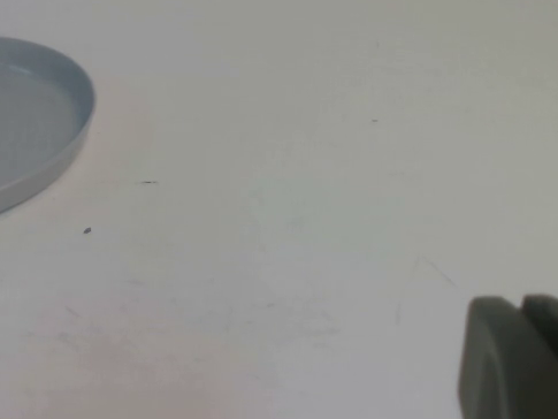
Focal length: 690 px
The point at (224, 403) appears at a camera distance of 250 mm.
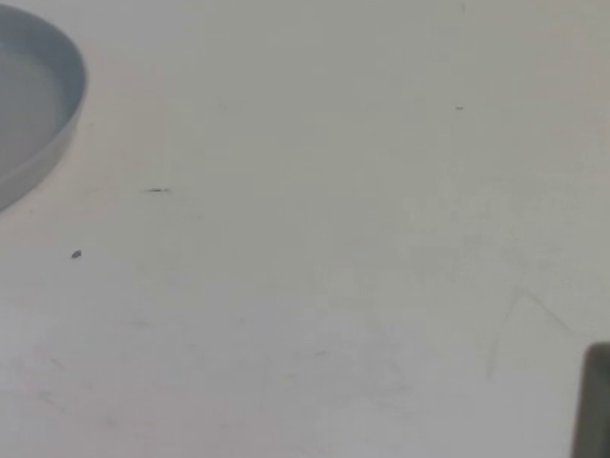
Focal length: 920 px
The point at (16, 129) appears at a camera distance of 364 mm.
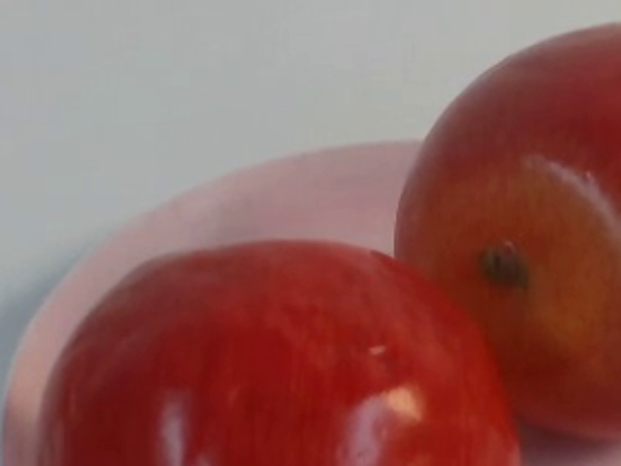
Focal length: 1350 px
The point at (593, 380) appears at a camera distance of 249 mm.
